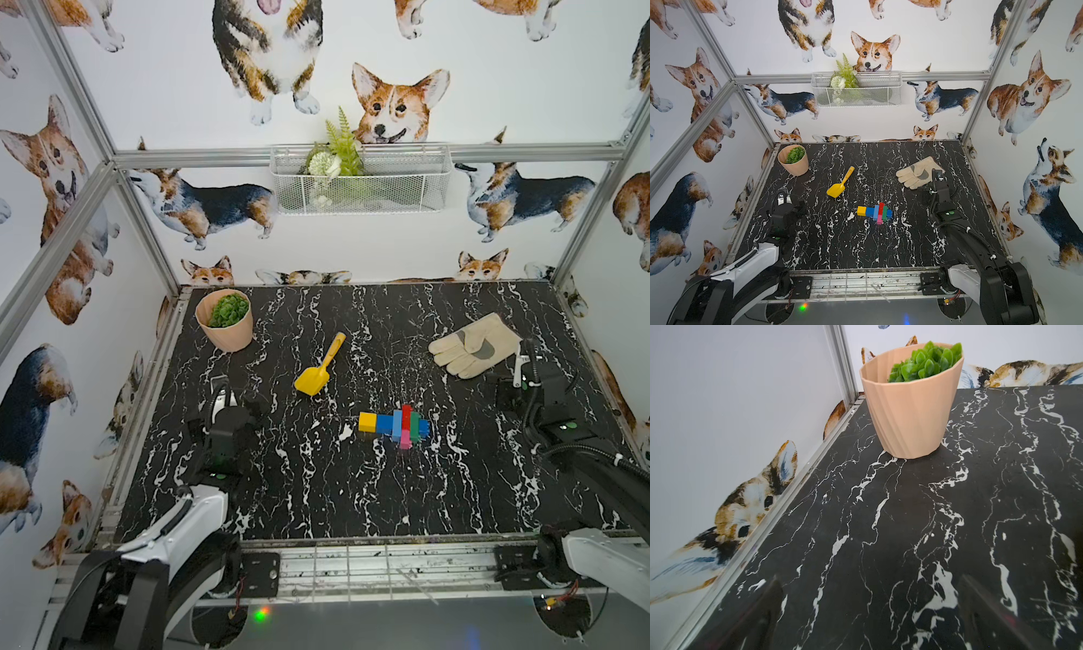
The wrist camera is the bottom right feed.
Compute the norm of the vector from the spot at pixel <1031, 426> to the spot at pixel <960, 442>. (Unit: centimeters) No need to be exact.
12
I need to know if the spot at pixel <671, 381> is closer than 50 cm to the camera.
yes
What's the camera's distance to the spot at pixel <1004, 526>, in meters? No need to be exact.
0.20
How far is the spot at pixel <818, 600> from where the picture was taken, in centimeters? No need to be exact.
19
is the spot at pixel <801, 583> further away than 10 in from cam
no
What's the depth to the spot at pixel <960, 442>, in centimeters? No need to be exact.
30
